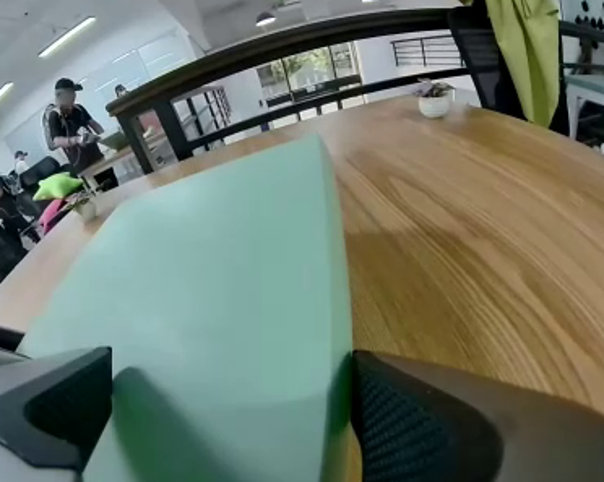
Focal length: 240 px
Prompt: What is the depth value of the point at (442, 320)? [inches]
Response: 6.2 in

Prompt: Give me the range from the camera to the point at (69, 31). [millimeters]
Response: 1852 mm

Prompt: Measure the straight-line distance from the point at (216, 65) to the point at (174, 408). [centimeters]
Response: 81.0 cm

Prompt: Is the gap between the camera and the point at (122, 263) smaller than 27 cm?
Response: yes

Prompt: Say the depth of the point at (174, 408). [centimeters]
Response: 6.5 cm

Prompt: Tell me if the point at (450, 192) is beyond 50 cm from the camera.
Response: no

